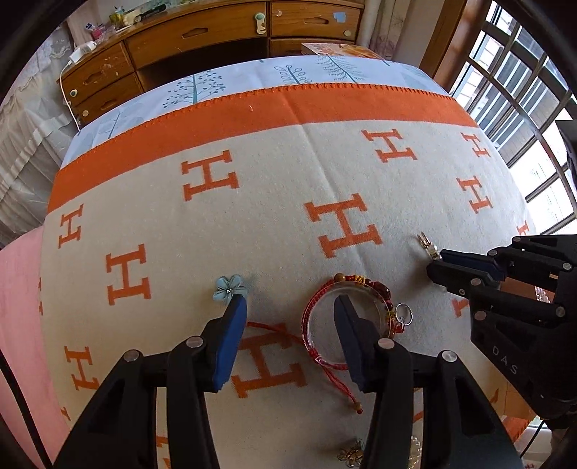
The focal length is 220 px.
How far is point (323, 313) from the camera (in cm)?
13.6
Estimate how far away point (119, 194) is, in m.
0.163
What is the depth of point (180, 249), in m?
0.148
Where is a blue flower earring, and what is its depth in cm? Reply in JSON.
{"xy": [229, 287], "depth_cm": 13.0}
